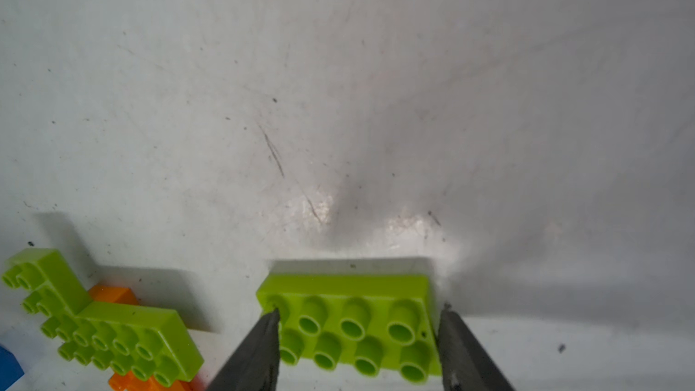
The gripper's remaining advance to be level with the loose lime-green brick at (x=360, y=289) is 9 millimeters.
For a straight-on approach to the loose lime-green brick at (x=360, y=289), shift the end effector 1 millimeter to the left and 7 millimeters up.
